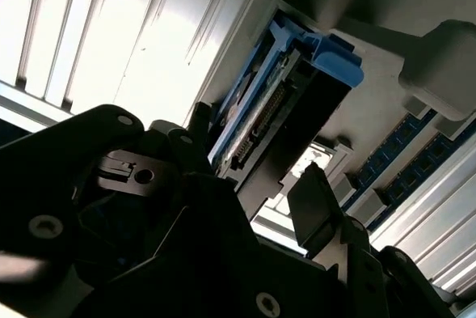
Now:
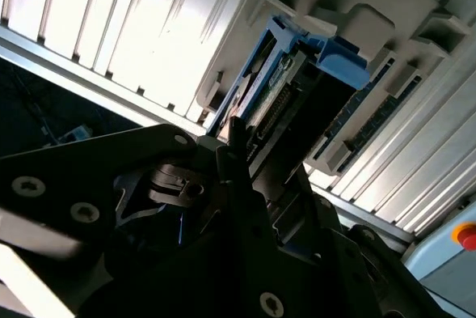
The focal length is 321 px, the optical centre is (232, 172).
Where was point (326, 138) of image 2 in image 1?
[353, 189]
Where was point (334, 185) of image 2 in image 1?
hidden
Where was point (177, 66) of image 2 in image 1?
[156, 94]
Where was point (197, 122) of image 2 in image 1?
hidden
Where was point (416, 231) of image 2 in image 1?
[457, 290]
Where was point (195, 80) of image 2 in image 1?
[180, 112]
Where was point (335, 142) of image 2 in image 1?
[366, 194]
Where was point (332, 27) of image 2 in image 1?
[387, 53]
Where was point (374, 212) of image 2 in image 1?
hidden
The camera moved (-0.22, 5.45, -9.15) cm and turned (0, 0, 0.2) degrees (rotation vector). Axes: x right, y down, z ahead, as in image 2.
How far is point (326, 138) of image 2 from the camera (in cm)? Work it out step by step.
In image 1: (353, 189)
Lens distortion: small
Corrected for the turn = (353, 189) rotated by (0, 0, -0.2) degrees = (353, 189)
Parallax in y = 189 - 138 = 51 px
Pixels from centre = 189 - 172 = 17 px
Depth = (focal length × move down - pixels from centre × move ahead) / parallax = (321 × 5.45 - 17 × (-9.15)) / 51 = (1749.45 - (-155.55)) / 51 = 1905 / 51 = 37.4 cm
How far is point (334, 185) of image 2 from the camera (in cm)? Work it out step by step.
In image 1: hidden, so can't triangulate
Estimated depth ≈ 44.1 cm
